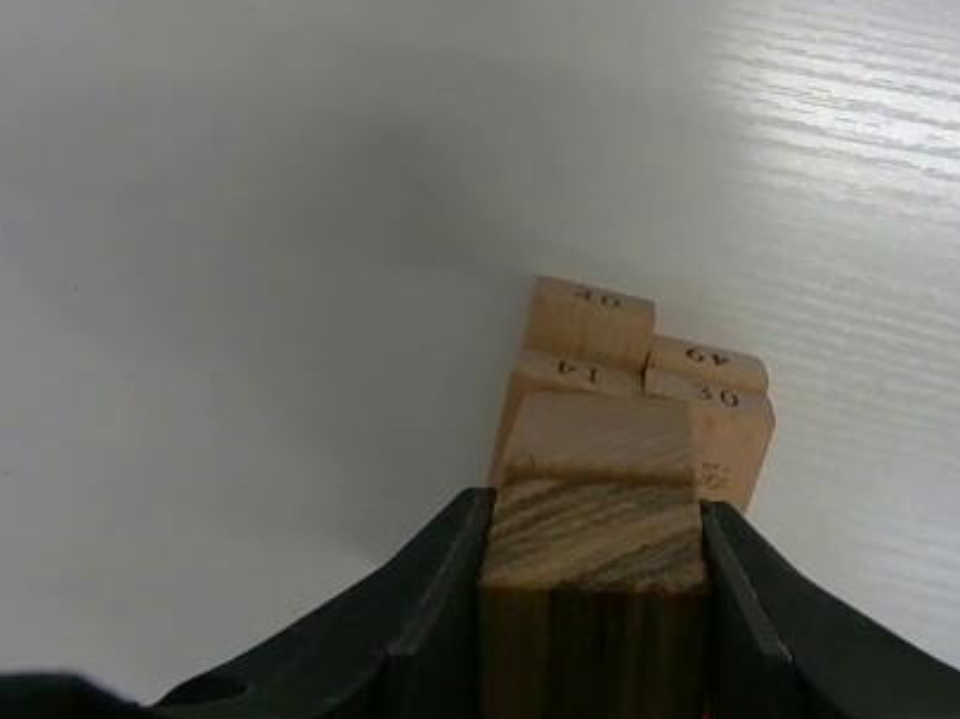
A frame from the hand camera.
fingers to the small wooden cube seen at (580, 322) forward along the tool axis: 4.5 cm
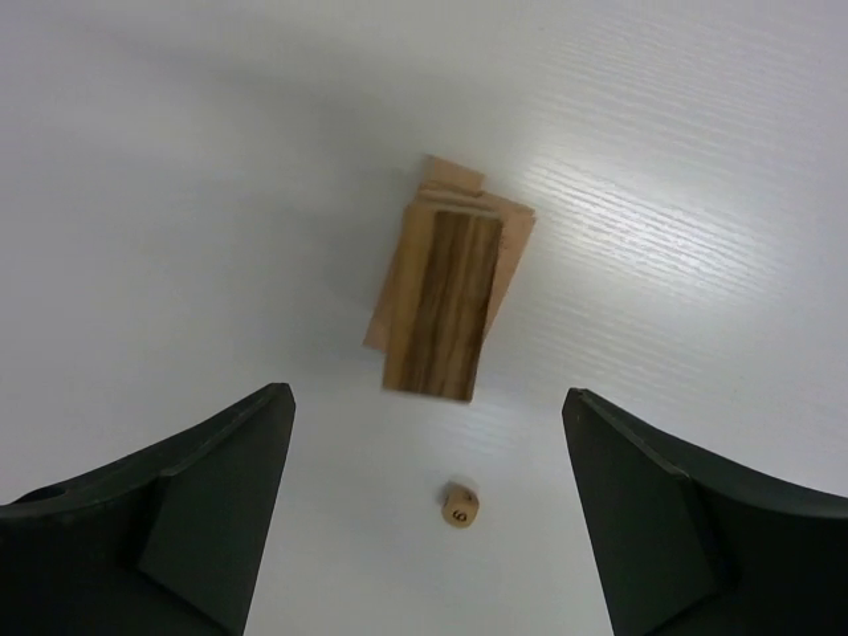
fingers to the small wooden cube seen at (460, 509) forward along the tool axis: 2.0 cm
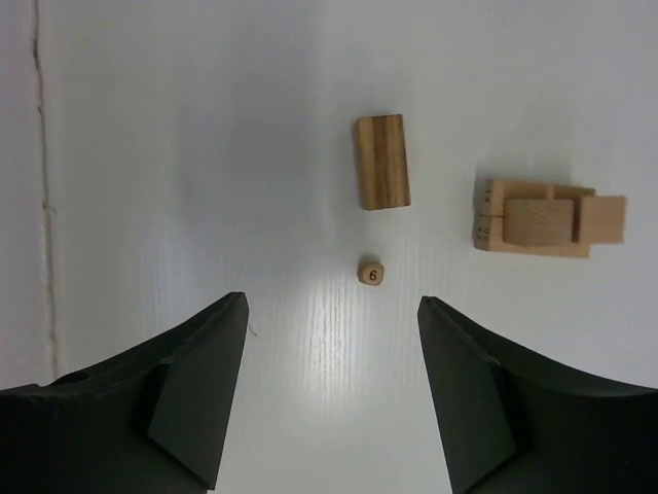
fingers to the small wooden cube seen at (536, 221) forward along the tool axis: 9.8 cm
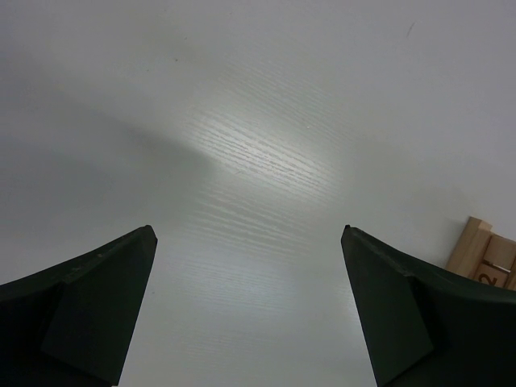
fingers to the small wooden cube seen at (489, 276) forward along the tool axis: 7.4 cm
